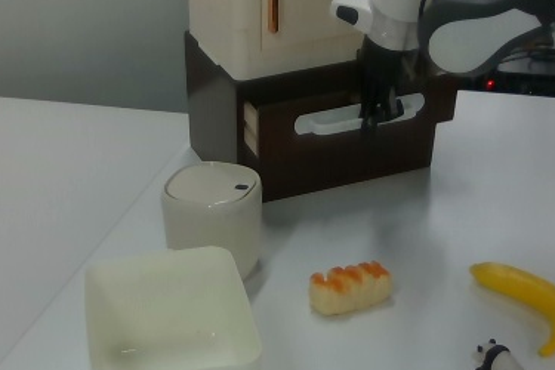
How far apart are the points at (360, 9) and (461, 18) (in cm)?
18.5
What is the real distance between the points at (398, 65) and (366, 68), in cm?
4.5
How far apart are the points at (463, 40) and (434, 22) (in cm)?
4.0
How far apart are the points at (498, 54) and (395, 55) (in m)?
0.186
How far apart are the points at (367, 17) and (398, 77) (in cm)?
10.3
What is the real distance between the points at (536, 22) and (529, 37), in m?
0.020
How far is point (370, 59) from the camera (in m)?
1.194
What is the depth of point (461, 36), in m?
1.000
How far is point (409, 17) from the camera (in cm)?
111.1
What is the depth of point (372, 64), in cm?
119.7
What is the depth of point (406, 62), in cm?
118.8
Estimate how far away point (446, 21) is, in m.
1.003
